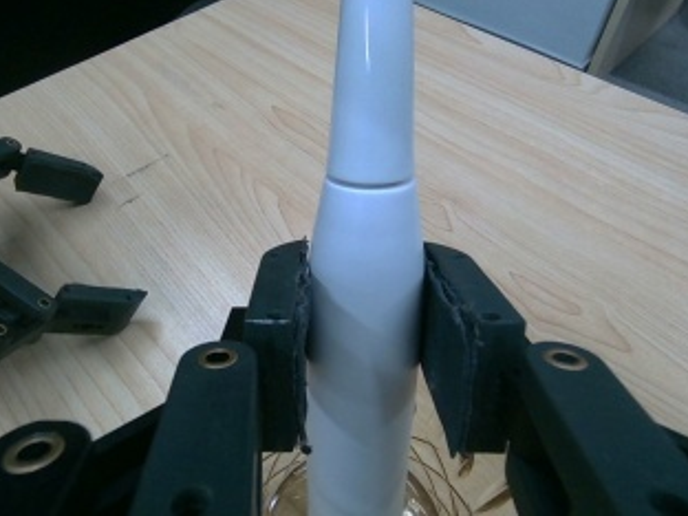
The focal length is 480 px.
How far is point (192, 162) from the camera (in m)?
0.30
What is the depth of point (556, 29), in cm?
120.4
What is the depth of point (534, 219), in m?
0.26
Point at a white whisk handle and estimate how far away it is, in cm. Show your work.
Location: (367, 261)
Opposite edges: (309, 250), (422, 252)
Size in the image = sqrt((422 - 309)^2 + (252 - 250)^2) = 113 px
Real size ≈ 2.2 cm
Distance from the camera = focal length * real size / size in the image = 480 * 2.2 / 113 = 9.3 cm
